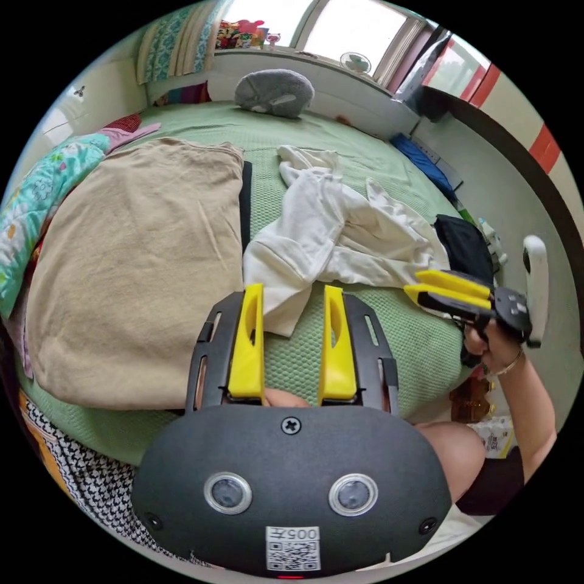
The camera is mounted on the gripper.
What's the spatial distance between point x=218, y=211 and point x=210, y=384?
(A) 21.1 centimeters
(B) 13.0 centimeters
A

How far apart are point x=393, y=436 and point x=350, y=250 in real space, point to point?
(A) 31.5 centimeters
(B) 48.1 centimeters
A

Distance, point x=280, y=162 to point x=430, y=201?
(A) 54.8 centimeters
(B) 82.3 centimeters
B

